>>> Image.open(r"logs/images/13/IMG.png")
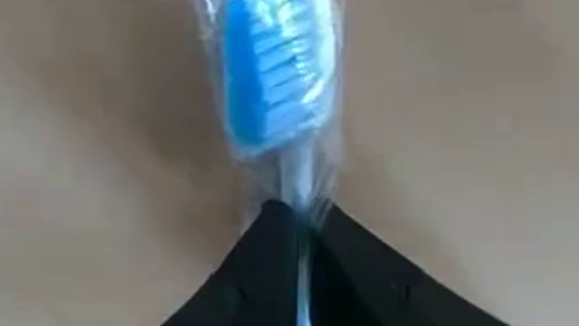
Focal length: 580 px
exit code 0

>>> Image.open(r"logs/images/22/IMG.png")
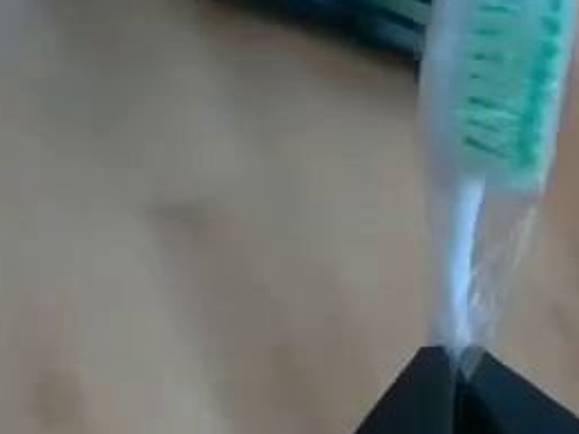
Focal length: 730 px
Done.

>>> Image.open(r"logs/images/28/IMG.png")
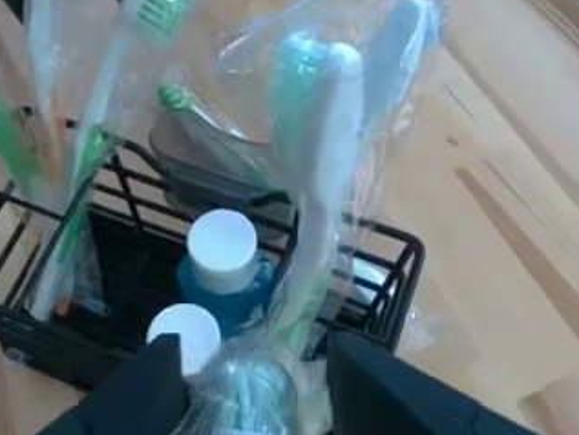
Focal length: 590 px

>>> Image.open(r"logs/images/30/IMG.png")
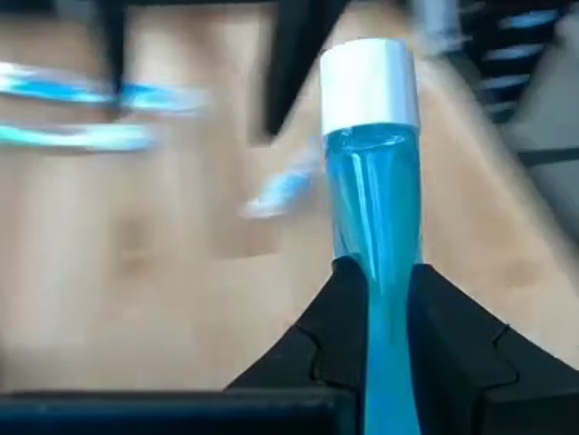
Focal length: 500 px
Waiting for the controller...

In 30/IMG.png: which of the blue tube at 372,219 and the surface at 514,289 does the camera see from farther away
The surface at 514,289.
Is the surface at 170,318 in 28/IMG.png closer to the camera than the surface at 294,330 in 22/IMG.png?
Yes.
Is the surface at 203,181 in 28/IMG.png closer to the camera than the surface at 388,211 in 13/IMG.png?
No.
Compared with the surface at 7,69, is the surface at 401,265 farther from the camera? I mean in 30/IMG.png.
No.
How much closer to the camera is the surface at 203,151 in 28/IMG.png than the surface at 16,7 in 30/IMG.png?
240mm.
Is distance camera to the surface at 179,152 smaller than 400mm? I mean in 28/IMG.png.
Yes.
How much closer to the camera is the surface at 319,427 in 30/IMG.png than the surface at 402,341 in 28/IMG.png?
243mm.
